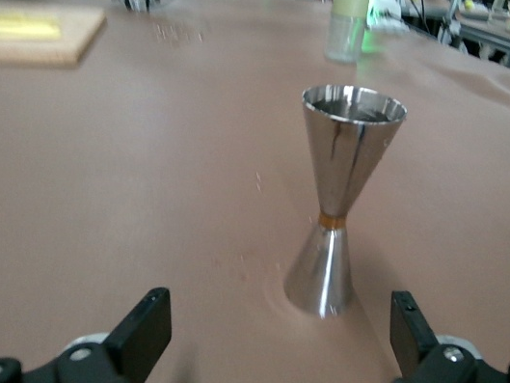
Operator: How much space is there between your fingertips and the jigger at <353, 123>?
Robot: 8.2 cm
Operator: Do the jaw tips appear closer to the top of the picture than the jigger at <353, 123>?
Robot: no
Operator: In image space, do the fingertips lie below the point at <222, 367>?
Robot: no
